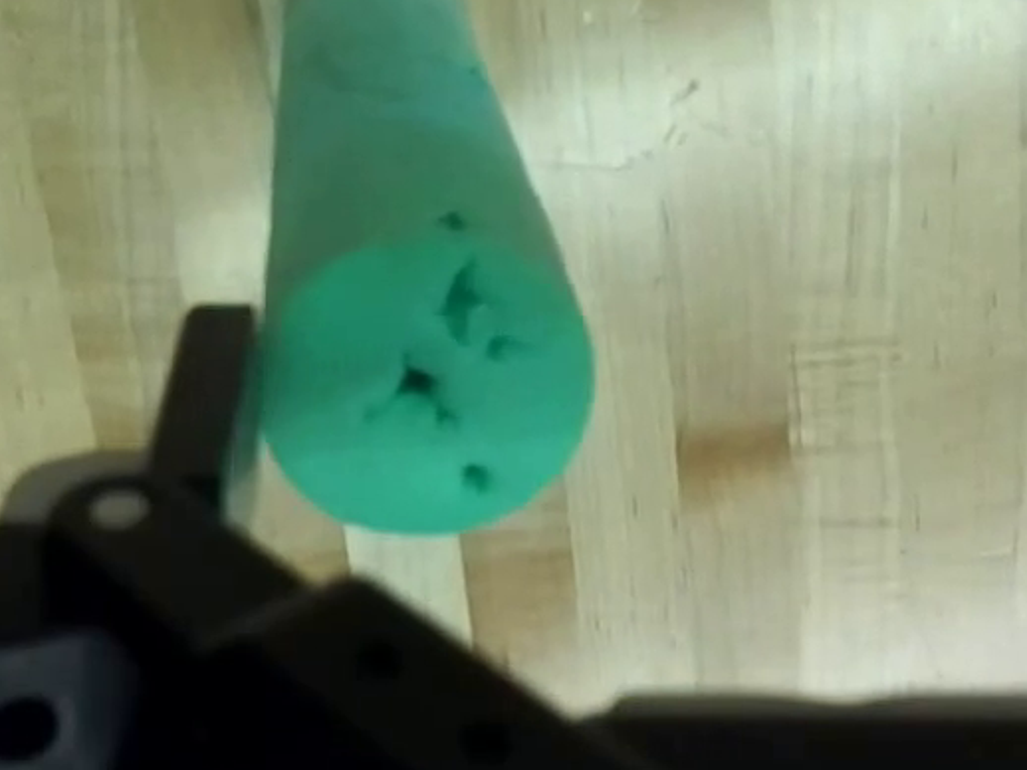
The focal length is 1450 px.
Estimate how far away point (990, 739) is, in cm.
9.2
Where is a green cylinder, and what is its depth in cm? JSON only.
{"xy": [423, 330], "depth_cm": 15.7}
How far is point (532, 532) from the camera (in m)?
0.348
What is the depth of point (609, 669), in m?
0.362
